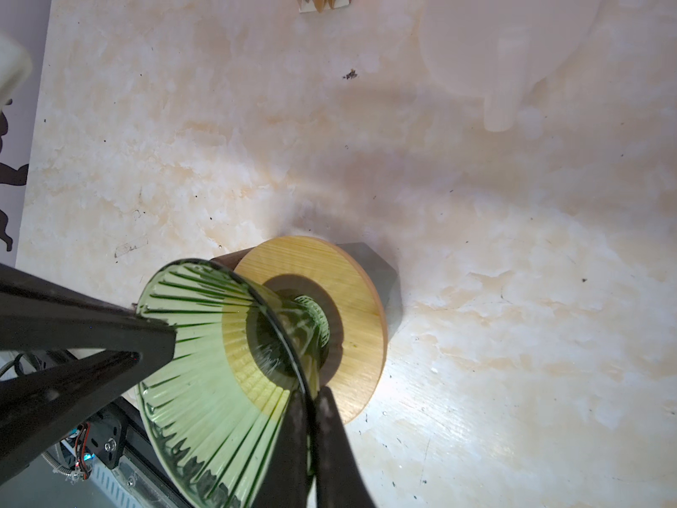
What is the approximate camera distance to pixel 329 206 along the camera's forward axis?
0.261 meters

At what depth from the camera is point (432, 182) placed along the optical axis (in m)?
0.233

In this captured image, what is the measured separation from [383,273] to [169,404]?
17.3cm

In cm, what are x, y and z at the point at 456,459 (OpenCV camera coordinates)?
(8.9, 14.7, 23.6)

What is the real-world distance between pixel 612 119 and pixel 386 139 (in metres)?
0.143

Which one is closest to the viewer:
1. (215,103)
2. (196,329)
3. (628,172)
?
(196,329)

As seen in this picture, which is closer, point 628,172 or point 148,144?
point 628,172

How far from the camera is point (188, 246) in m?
0.317

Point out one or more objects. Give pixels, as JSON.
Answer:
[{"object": "wooden ring", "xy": [359, 282]}]

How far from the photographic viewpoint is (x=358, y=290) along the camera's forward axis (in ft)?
0.467

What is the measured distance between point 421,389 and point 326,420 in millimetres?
187

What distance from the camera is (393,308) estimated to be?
0.246 m

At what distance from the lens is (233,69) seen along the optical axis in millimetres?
288

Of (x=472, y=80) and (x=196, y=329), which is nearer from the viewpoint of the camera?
(x=196, y=329)

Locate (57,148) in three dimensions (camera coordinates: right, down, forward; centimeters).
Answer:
(-44.0, -15.4, 39.7)

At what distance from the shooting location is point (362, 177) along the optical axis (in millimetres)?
250

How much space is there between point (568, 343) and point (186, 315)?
0.241 m

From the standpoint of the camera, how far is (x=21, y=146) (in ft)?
1.489
